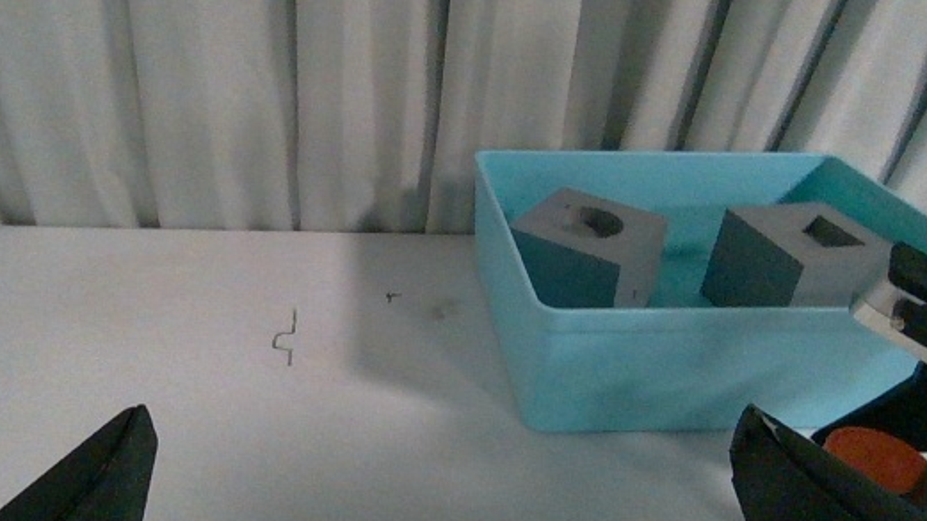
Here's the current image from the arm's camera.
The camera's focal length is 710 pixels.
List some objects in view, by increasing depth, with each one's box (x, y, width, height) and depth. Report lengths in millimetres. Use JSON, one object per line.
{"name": "gray block", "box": [511, 188, 156, 120], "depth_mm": 492}
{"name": "gray block", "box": [701, 203, 189, 105], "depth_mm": 496}

